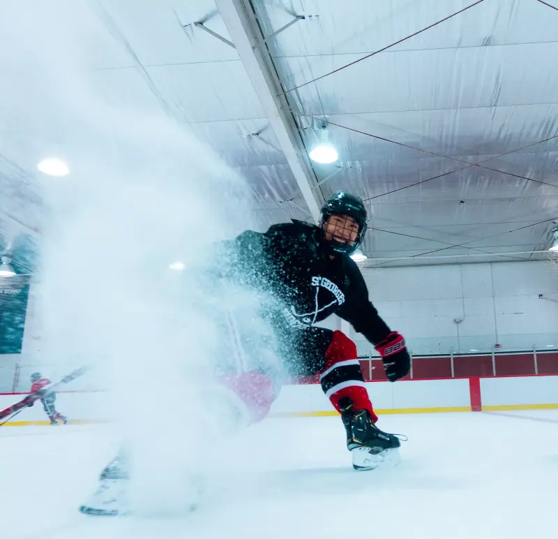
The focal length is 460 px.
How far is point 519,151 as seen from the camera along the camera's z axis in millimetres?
5824

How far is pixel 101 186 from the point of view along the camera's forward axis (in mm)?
2322

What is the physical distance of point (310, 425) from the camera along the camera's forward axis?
3.72 m

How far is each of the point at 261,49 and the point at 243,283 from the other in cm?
300

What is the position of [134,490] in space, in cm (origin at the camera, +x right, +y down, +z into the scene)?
(-34, 52, 110)

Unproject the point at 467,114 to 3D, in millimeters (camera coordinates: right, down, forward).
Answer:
(2071, -1696, 5082)

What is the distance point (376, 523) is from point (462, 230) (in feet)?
27.2

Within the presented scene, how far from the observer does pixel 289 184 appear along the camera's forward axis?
6695mm

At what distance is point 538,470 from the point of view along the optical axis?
59.1 inches

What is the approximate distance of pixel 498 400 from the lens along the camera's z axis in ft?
18.3

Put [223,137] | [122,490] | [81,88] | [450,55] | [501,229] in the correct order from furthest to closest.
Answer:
[501,229] → [223,137] → [450,55] → [81,88] → [122,490]

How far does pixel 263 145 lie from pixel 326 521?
510cm

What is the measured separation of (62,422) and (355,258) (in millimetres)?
5724

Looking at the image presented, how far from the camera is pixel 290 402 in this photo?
5598 mm

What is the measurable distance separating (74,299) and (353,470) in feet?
4.04

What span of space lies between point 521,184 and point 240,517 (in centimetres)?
698

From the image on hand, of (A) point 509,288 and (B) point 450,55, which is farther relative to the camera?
(A) point 509,288

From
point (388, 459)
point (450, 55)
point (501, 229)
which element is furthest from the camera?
point (501, 229)

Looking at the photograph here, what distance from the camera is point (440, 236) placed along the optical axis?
29.0 ft

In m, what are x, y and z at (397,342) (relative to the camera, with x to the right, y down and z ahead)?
(0.48, 0.29, 1.86)

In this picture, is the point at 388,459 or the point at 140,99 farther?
the point at 140,99

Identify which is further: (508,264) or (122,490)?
(508,264)

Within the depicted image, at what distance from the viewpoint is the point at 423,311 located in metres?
10.9
